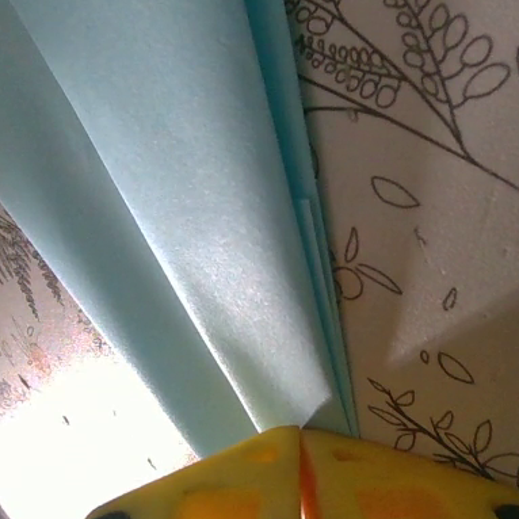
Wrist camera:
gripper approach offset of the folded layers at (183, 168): 0.2in
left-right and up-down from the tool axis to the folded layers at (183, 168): left by 0.8in, up by 2.0in
